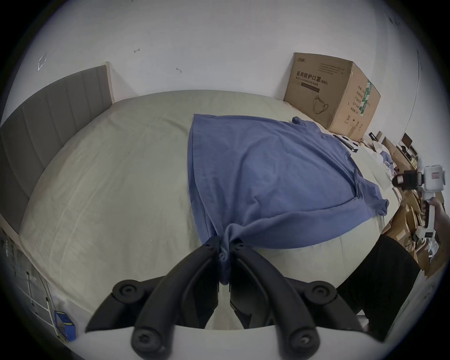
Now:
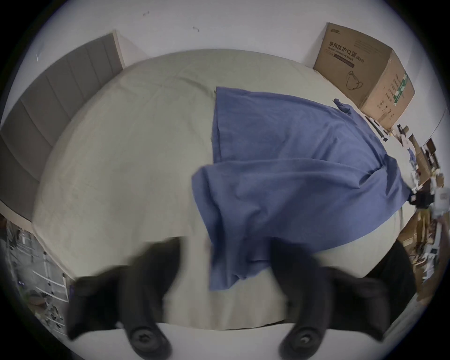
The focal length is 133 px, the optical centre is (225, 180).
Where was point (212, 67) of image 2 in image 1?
[192, 108]
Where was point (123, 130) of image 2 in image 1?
[115, 162]
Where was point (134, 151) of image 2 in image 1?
[125, 181]
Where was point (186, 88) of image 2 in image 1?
[169, 129]
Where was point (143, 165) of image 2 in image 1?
[134, 192]
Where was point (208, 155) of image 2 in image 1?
[187, 184]
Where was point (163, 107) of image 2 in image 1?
[150, 144]
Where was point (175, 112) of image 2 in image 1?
[160, 149]
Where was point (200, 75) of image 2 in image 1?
[182, 116]
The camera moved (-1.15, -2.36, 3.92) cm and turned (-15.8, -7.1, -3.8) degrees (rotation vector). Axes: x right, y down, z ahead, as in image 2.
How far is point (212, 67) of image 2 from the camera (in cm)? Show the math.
Same point in image 1: (192, 108)
Lens distortion: too large to triangulate
Estimated depth ≈ 36.5 cm
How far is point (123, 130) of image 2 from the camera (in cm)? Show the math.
Same point in image 1: (115, 162)
Lens distortion: too large to triangulate
Estimated depth ≈ 21.3 cm
